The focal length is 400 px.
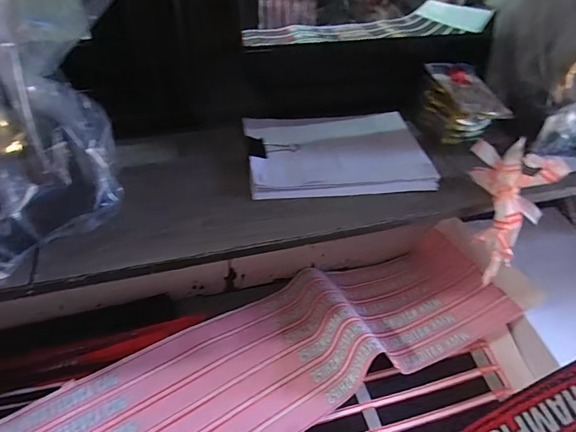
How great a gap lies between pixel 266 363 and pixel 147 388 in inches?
6.51

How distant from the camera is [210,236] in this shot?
437mm

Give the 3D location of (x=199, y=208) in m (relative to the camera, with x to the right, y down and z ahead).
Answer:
(-0.100, -0.009, 0.448)

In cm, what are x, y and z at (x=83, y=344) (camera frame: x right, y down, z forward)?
(-30.6, 19.3, 59.6)

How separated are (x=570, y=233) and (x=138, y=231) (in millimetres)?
708

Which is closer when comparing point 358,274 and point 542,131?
point 542,131

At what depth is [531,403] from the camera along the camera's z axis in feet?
0.70

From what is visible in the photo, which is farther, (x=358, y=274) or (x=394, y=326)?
(x=358, y=274)

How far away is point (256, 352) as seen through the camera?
22.93 inches

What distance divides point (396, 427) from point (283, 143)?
0.40 meters

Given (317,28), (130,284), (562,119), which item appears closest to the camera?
(562,119)

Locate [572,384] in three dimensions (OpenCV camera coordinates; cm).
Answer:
(15.1, 8.9, 21.0)

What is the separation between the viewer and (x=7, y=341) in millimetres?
572

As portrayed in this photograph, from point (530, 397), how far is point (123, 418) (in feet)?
1.60

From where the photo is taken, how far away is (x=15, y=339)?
57.0 centimetres

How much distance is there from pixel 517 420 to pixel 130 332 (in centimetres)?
57.3

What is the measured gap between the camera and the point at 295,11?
1630 millimetres

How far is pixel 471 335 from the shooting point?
0.59 metres

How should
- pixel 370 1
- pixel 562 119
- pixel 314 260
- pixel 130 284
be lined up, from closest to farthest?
pixel 562 119
pixel 130 284
pixel 314 260
pixel 370 1

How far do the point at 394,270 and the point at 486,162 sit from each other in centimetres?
28.7

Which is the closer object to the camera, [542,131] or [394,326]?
[542,131]

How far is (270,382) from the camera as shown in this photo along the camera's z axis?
0.55 meters

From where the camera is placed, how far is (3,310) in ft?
1.81
